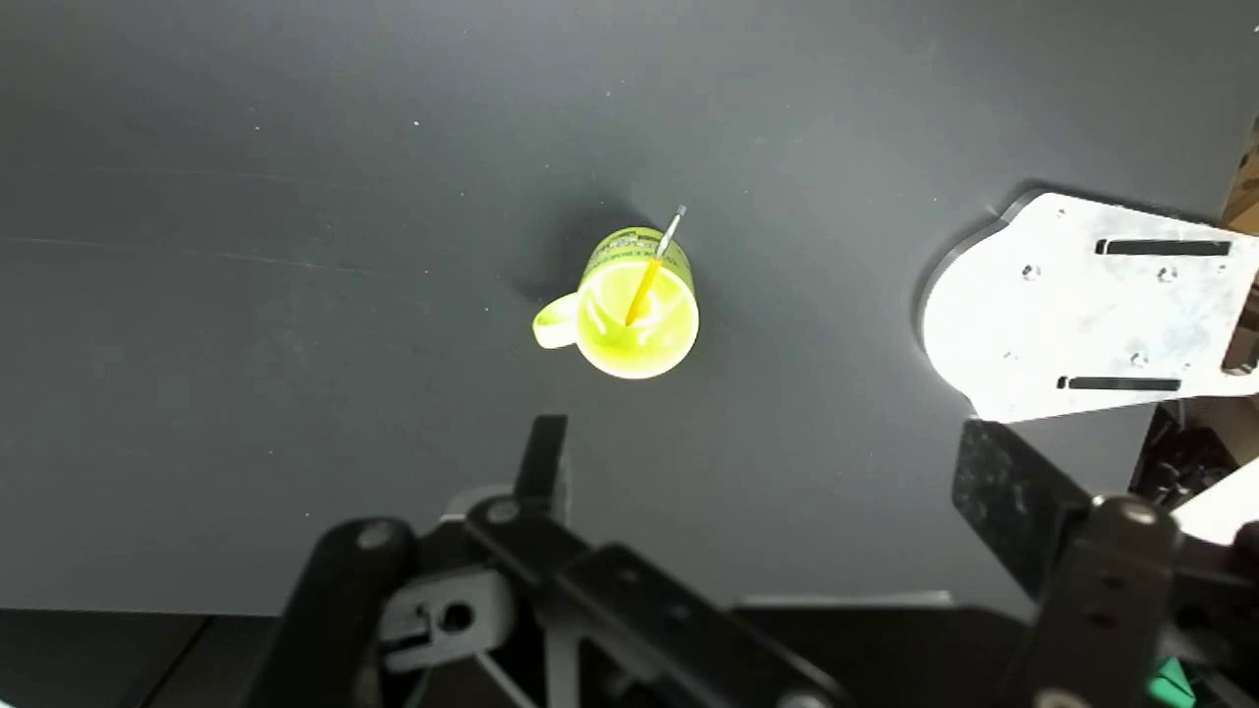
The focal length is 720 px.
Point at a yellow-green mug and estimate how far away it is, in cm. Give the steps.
Pixel: (631, 352)
Opposite edges: (584, 272), (682, 358)
Apparent size = sqrt((682 - 584)**2 + (358 - 272)**2) = 130 px
True size ~ 9.0 cm
Depth = focal length * true size / apparent size = 720 * 9.0 / 130 = 49.8 cm
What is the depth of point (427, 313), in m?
0.60
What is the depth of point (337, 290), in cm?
59.4
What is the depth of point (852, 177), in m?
0.54
